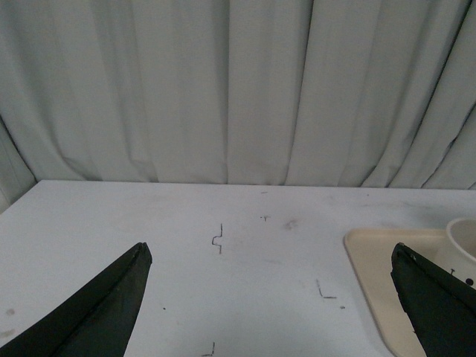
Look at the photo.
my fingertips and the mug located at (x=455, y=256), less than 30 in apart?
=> yes
